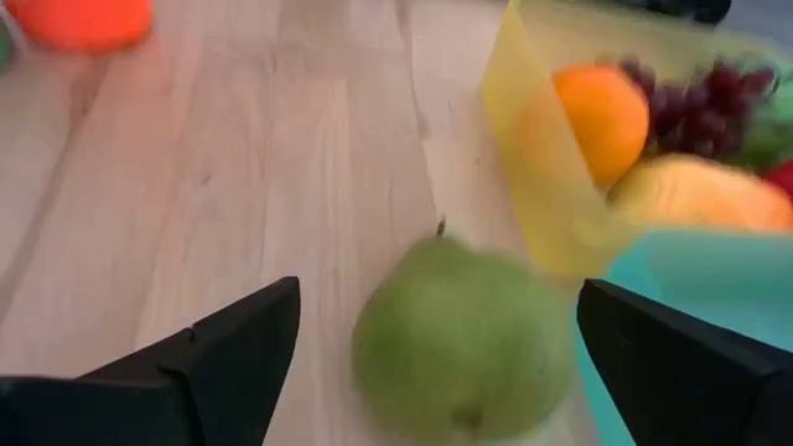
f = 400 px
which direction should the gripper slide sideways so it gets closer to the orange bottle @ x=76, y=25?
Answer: left
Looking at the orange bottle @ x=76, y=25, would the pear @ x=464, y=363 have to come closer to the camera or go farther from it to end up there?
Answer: farther
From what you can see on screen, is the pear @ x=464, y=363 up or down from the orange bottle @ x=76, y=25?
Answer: down
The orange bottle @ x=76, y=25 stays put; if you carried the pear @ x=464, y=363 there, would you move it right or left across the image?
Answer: left
